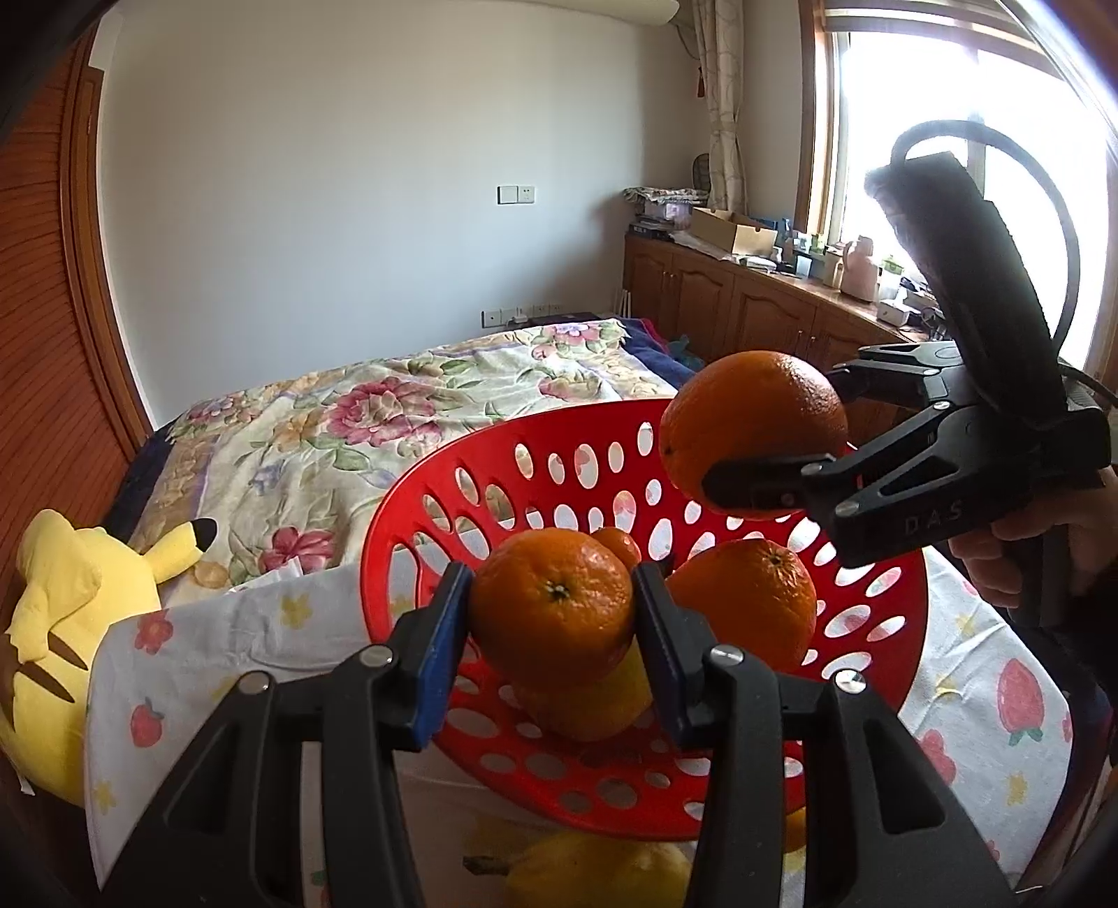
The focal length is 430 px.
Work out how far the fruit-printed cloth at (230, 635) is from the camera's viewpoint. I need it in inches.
7.9in

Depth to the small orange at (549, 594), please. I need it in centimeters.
9.8cm

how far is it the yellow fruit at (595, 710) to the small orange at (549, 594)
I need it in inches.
2.7in

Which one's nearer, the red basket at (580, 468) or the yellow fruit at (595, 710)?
the yellow fruit

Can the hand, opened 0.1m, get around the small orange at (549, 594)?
yes

